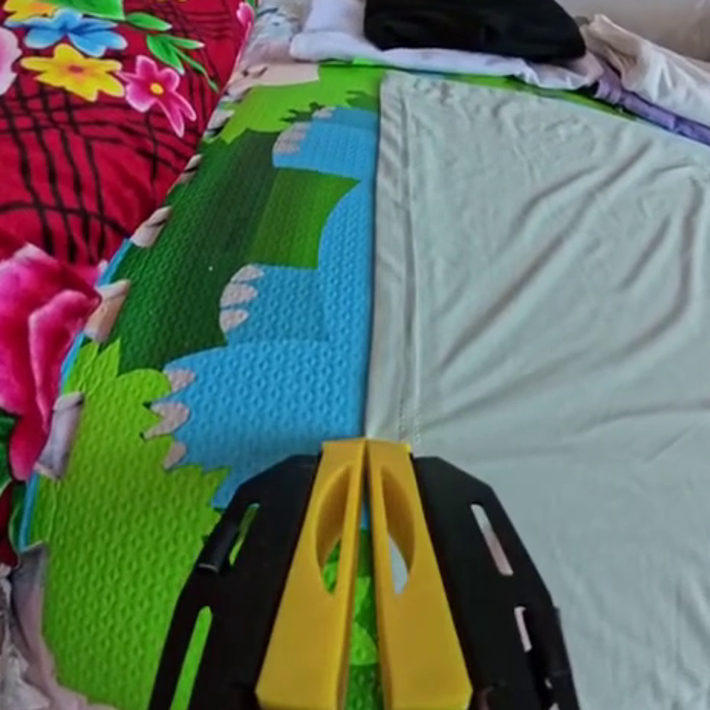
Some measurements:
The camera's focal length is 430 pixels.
Seen from the camera, which is farther off, the surface at (262, 294) or the surface at (424, 696)? -> surface at (262, 294)
Estimate the distance that separates the surface at (361, 389) and the surface at (470, 201). I need it in inches. Number only. -> 8.1
distance from camera to the surface at (185, 118), in inches? Number only. -> 13.5
Find the depth of the surface at (470, 201). I need it in inches. Number only. -> 13.8
Estimate how far from the lens the surface at (447, 674) is. I need it in inches. Number only. -> 2.2
If I'm looking through this camera, how far away is the surface at (361, 389), in inches? Number only. -> 9.6
In this picture, how far from the camera is the surface at (182, 248), in inches? Number only. -> 11.8
